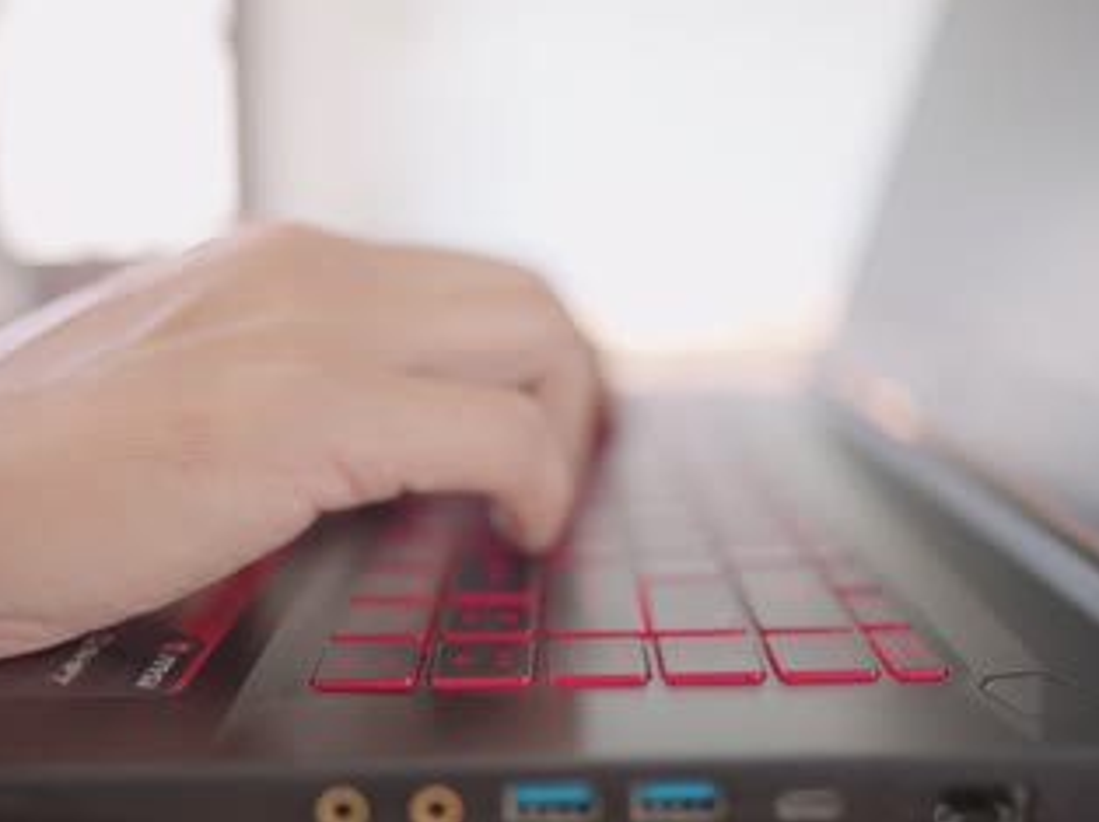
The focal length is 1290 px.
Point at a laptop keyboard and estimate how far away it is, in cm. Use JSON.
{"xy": [621, 603], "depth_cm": 22.7}
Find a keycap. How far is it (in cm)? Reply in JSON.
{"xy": [792, 599], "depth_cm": 22.9}
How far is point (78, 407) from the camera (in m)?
0.210
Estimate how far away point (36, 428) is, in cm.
20.7
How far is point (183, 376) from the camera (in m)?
0.219
